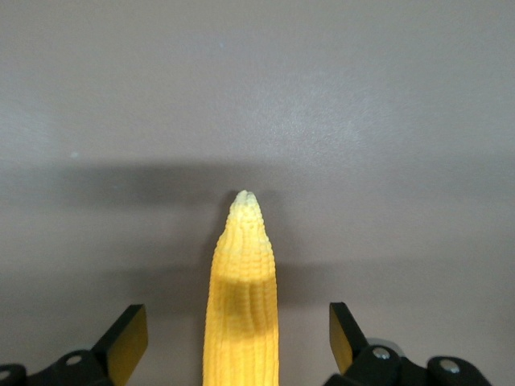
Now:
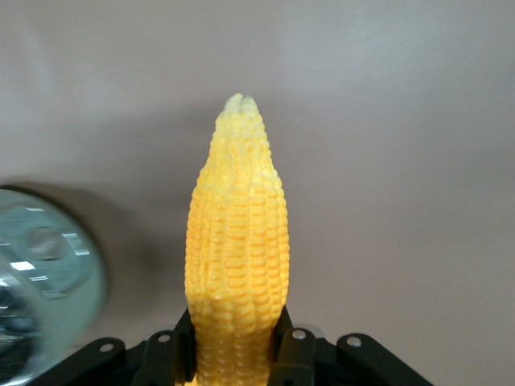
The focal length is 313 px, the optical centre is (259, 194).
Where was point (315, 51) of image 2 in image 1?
[88, 38]
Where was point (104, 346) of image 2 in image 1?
on the gripper
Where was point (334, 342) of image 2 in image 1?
on the gripper
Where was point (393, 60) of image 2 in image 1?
[226, 73]
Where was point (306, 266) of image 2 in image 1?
out of view
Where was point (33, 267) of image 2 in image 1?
out of view
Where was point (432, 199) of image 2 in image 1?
[299, 324]
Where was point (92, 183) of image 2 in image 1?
out of view
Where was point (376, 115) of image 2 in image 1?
[197, 165]
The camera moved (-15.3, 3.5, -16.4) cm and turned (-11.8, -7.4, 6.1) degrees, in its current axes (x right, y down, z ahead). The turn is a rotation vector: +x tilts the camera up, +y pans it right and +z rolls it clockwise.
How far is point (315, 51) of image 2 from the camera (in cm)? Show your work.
Match in image 1: (88, 38)
Lens distortion: small
Corrected for the turn = (88, 38) rotated by (11.8, 7.4, -6.1) degrees = (100, -19)
Parallax in x = 100 - 315 = -215 px
Pixels from centre = 100 - 259 = -159 px
Depth = (focal length * move right - pixels from centre * move ahead) / parallax = (313 * (-15.3) - (-159) * (-16.4)) / (-215) = (-4788.9 - 2607.6) / (-215) = -7396.5 / (-215) = 34.4 cm
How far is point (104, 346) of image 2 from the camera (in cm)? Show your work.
Match in image 1: it moves with the camera, so can't triangulate
Depth by eye: about 10.6 cm
